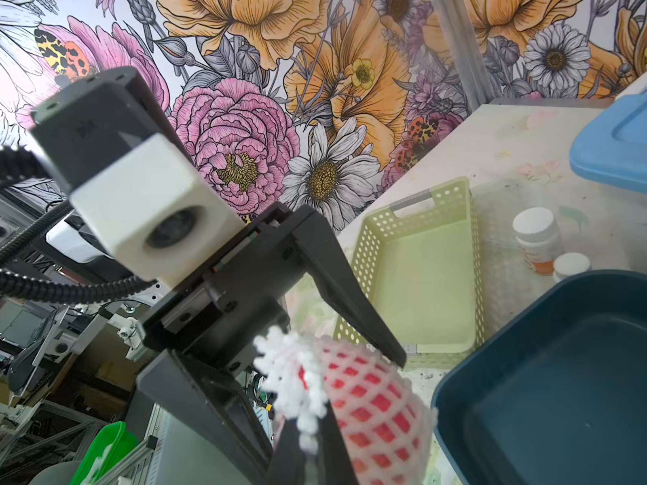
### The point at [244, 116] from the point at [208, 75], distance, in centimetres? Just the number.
10.4

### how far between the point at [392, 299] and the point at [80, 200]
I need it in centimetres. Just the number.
49.0

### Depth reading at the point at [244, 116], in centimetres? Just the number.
64.7

